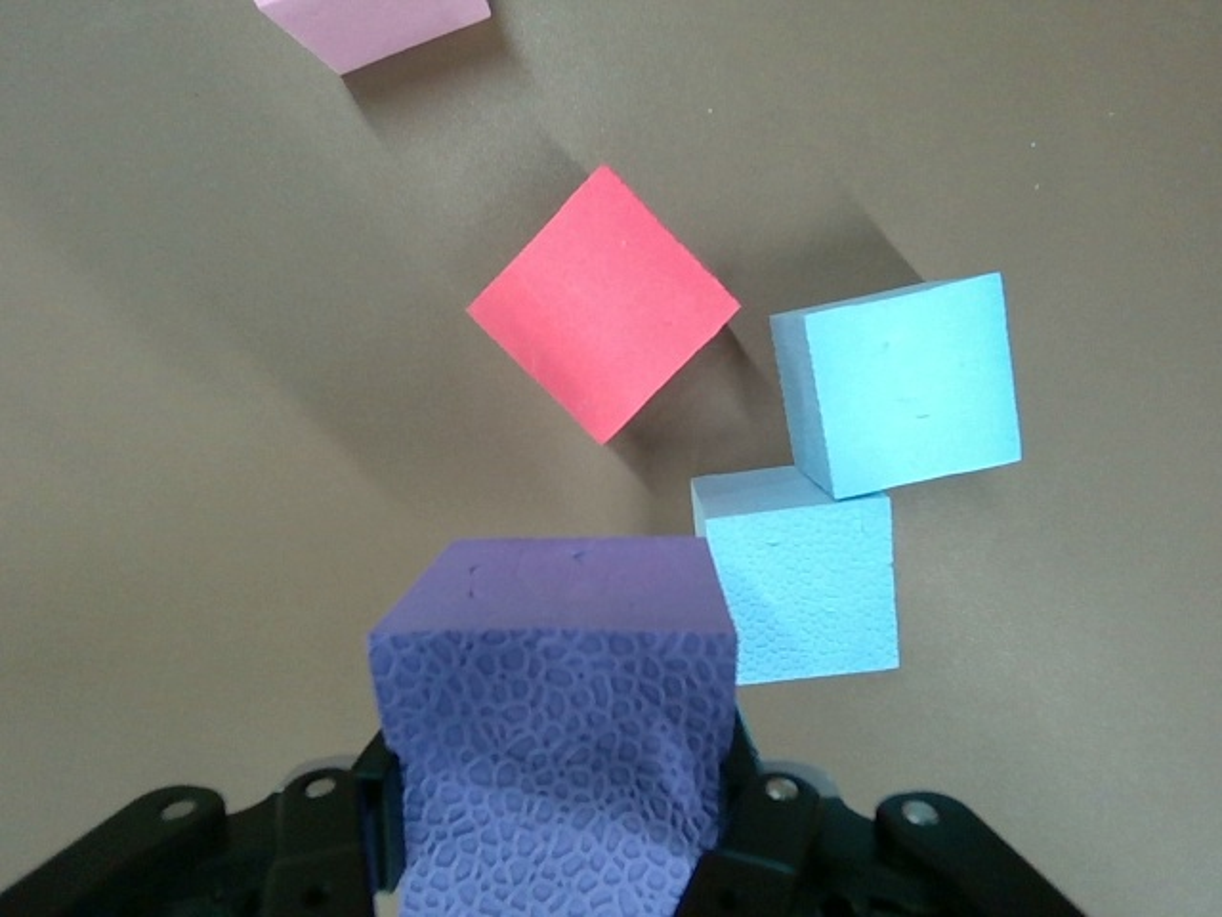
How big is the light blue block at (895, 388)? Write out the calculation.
Actual size ≈ 7.4 cm
Opposite edges: (787, 410), (1010, 365)
Size in the image = √((1010 − 787)² + (410 − 365)²) = 227 px
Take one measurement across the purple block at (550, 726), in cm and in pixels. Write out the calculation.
Actual size ≈ 6.0 cm
Opposite edges: (382, 726), (732, 726)
Size in the image = 732 − 382 = 350 px
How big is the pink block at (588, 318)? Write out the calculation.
Actual size ≈ 6.0 cm
Opposite edges: (532, 375), (671, 236)
Size in the image = √((671 − 532)² + (375 − 236)²) = 197 px
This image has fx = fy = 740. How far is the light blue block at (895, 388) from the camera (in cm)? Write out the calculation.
Depth = focal length × actual size ÷ size in the image = 740 × 7.4 ÷ 227 = 24.1 cm
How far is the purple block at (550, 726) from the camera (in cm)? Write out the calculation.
Depth = focal length × actual size ÷ size in the image = 740 × 6.0 ÷ 350 = 12.7 cm
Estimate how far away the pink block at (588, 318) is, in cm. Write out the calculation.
Depth = focal length × actual size ÷ size in the image = 740 × 6.0 ÷ 197 = 22.5 cm
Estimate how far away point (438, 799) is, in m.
0.128
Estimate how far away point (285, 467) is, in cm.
30.0
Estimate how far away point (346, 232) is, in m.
0.283
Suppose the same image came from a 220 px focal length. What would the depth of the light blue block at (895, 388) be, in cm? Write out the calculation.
Depth = focal length × actual size ÷ size in the image = 220 × 7.4 ÷ 227 = 7.2 cm
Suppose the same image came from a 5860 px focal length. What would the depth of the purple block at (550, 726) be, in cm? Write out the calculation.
Depth = focal length × actual size ÷ size in the image = 5860 × 6.0 ÷ 350 = 100.5 cm
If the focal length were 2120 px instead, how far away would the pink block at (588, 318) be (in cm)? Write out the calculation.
Depth = focal length × actual size ÷ size in the image = 2120 × 6.0 ÷ 197 = 64.6 cm
